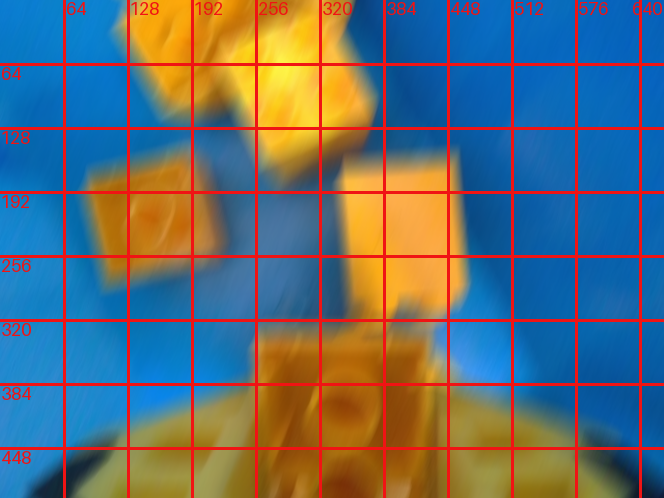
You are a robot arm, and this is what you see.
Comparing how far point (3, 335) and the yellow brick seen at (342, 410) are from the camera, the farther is point (3, 335).
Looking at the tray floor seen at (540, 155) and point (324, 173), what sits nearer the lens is the tray floor seen at (540, 155).
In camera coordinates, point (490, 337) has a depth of 14 cm.
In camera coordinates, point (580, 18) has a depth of 6 cm.
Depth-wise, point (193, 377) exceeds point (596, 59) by 8 cm.
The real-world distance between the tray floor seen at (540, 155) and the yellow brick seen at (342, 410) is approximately 7 cm.
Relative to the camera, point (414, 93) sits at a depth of 13 cm.
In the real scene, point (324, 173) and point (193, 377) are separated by 8 cm, point to point.
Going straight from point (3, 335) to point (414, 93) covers 13 cm.
